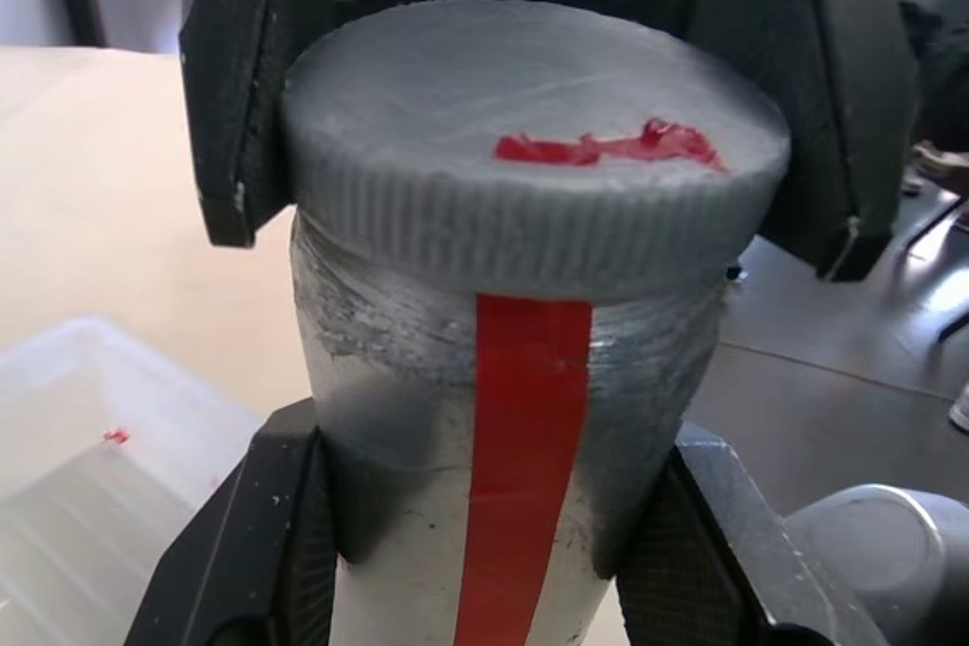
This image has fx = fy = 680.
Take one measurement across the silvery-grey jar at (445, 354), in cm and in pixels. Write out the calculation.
Physical size ≈ 4.1 cm
Endpoints: (294, 297), (674, 442)
Apparent size = √((674 − 294)² + (442 − 297)²) = 407 px
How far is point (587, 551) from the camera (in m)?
0.07
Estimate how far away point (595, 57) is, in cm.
6.7
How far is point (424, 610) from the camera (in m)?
0.08
